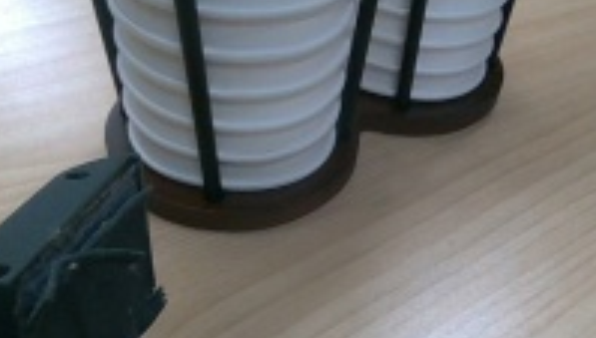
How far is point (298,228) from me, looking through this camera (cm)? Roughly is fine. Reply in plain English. In this image, the depth of point (298,228) is roughly 26 cm.
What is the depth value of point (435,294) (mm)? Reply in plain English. Along the camera's viewing axis, point (435,294) is 236 mm out.
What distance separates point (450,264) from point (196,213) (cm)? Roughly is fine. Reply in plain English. The estimated distance from point (196,213) to point (450,264) is 10 cm.
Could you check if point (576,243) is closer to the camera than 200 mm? No
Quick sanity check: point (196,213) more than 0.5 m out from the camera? No
